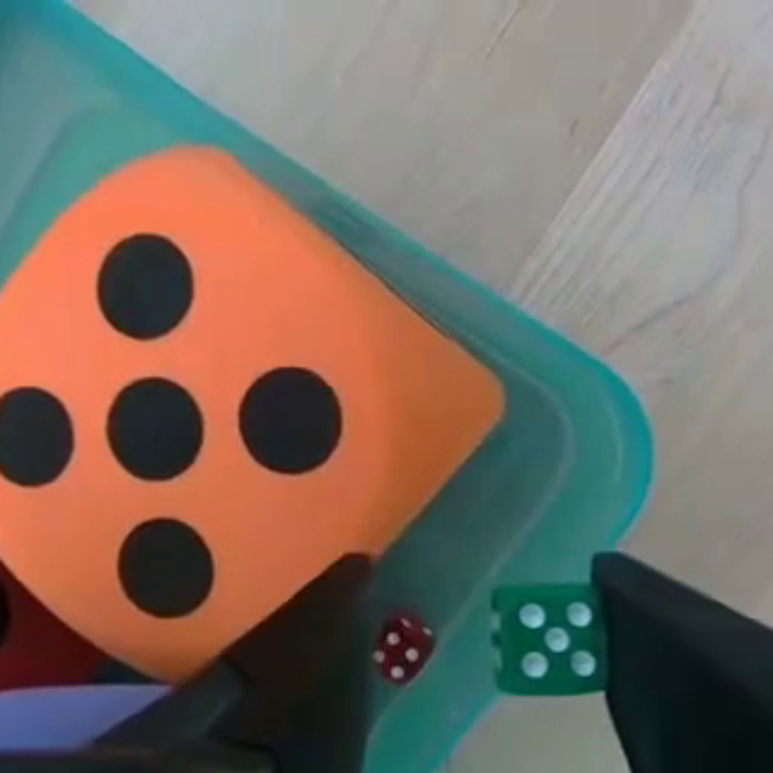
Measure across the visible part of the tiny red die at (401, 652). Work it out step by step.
Physical size ≈ 1.8 cm
Edges: (387, 682), (418, 619)
Apparent size = √((418 - 387)² + (682 - 619)²) = 70 px
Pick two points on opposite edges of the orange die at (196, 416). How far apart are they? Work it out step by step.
Physical size ≈ 7.6 cm
Edges: (43, 600), (339, 246)
Apparent size = √((339 - 43)² + (600 - 246)²) = 461 px
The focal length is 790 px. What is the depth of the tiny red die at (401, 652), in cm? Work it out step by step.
Distance from the camera = focal length × physical size / apparent size = 790 × 1.8 / 70 = 20.3 cm
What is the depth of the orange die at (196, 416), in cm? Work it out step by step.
Distance from the camera = focal length × physical size / apparent size = 790 × 7.6 / 461 = 13.0 cm
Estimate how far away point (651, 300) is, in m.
0.191
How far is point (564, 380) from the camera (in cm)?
19.4
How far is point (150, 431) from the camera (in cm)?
12.5
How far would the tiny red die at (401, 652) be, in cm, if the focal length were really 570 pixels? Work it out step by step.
Distance from the camera = focal length × physical size / apparent size = 570 × 1.8 / 70 = 14.7 cm
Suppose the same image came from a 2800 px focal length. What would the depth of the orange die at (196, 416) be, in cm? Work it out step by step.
Distance from the camera = focal length × physical size / apparent size = 2800 × 7.6 / 461 = 46.2 cm
